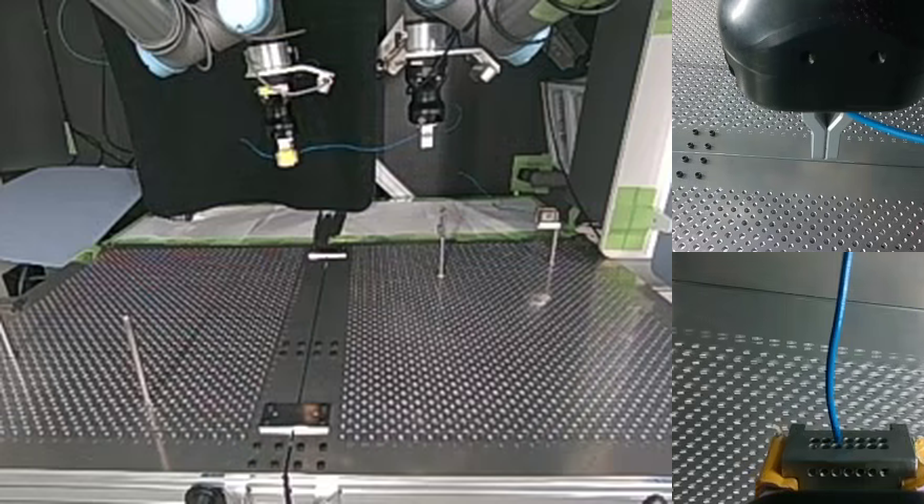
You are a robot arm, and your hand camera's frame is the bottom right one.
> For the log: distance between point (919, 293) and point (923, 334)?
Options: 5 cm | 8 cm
5 cm
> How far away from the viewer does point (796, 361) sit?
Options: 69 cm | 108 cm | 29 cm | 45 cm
45 cm
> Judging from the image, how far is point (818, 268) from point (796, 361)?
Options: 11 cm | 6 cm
11 cm
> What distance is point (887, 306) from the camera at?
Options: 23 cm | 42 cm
42 cm
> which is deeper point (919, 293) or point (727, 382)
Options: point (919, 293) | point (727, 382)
point (727, 382)
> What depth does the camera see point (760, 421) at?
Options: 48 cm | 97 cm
48 cm
